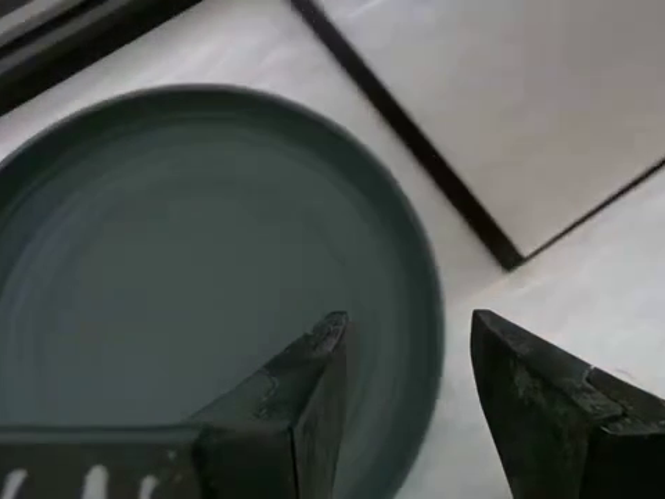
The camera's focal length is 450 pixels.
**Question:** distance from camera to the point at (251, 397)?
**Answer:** 6.5 centimetres

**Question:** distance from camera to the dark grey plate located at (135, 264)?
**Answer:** 20.6 centimetres

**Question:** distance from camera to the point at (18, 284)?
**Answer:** 21.1 centimetres

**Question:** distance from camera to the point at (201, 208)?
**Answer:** 20.8 centimetres

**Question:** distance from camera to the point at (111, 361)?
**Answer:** 19.7 centimetres

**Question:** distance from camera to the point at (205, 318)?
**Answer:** 19.6 centimetres

